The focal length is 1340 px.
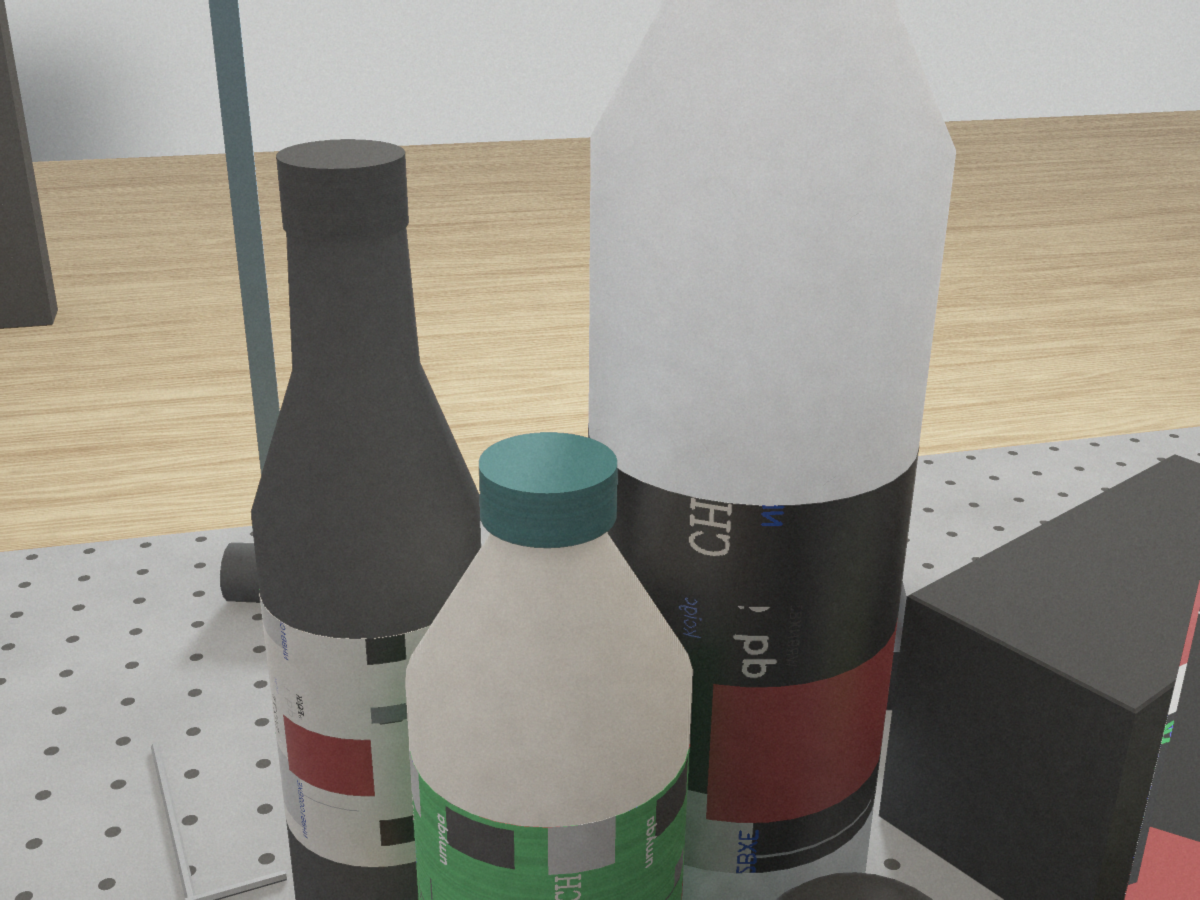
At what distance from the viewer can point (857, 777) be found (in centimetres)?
37.2

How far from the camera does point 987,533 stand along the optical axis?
62.8 cm

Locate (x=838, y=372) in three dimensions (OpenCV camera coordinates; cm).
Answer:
(5.5, -1.8, 30.8)

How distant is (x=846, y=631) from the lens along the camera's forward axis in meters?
0.343

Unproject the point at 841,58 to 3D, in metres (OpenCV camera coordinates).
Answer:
(0.052, -0.085, 0.289)

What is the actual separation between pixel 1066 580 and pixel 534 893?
0.689 feet

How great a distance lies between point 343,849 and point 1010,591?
0.213 metres

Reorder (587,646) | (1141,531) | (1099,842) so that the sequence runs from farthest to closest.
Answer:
(1141,531), (1099,842), (587,646)

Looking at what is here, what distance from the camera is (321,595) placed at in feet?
1.095

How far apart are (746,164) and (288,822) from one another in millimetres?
228

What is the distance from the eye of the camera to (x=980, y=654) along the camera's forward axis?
0.395m

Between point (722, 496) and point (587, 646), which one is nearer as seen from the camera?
point (587, 646)

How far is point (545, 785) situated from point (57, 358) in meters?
2.888

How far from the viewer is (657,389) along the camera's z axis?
318 mm

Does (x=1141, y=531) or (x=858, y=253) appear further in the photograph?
(x=1141, y=531)

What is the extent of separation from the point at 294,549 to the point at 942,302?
3.138 metres

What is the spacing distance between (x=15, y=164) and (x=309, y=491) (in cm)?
293.3

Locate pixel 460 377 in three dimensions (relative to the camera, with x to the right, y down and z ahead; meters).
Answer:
(-0.296, -0.154, 2.838)

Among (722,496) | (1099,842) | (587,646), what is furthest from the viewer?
(1099,842)

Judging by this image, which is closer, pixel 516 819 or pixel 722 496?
pixel 516 819

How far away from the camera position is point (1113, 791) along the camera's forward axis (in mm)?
372

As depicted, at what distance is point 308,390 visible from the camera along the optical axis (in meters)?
0.327

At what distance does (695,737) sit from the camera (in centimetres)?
35.3
